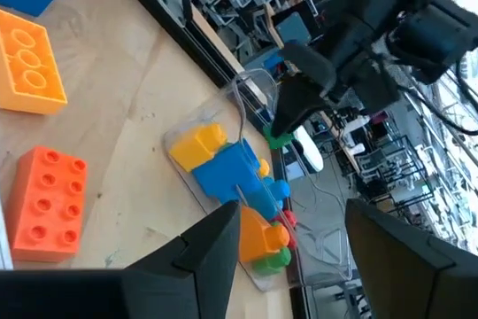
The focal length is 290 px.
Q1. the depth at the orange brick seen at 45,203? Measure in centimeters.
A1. 16.2 centimeters

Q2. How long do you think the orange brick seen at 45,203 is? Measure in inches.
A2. 2.6 inches

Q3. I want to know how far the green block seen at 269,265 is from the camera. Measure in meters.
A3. 0.342 meters

